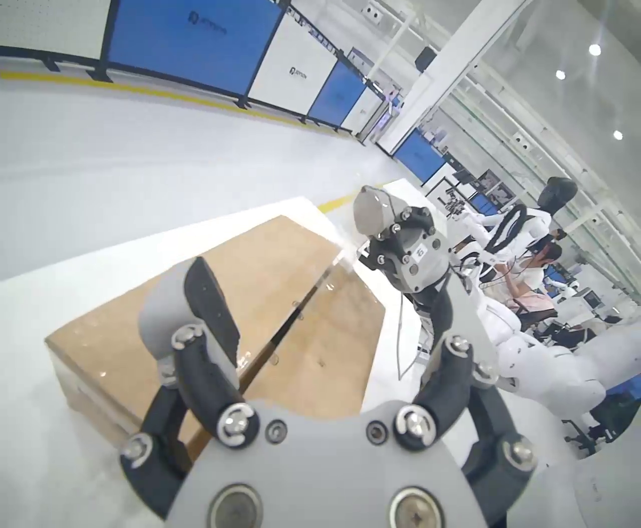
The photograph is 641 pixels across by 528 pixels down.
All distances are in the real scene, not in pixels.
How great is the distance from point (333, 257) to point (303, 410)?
0.703 ft

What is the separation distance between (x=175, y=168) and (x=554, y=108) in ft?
29.628

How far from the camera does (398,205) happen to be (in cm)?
24.6

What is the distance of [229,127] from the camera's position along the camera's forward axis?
2.266 meters

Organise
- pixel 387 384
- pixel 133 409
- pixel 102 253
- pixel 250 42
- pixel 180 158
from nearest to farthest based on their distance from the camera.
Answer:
pixel 133 409
pixel 102 253
pixel 387 384
pixel 180 158
pixel 250 42

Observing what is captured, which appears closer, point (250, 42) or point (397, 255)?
point (397, 255)

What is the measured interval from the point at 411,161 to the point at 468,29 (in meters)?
3.251

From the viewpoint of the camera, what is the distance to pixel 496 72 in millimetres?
6098

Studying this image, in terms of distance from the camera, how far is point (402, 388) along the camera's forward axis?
1.858 ft

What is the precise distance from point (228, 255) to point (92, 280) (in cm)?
21.7

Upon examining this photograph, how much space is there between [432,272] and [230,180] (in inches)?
71.43

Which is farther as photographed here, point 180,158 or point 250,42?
point 250,42

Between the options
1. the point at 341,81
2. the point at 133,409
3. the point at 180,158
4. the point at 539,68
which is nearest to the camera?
the point at 133,409

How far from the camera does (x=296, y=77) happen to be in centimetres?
302.0

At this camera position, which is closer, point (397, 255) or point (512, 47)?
point (397, 255)

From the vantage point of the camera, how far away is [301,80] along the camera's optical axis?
313.4 cm

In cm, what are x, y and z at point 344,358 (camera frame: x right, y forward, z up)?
(2.1, 27.6, -11.0)

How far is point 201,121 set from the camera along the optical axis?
2.022 m

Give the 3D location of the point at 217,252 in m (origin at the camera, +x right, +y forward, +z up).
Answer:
(-0.124, 0.267, 0.013)

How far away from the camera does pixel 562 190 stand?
4.926 feet

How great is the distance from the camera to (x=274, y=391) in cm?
19.9

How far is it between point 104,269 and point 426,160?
316.42 inches

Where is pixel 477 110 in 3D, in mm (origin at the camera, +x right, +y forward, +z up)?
(4372, 6673, 4479)
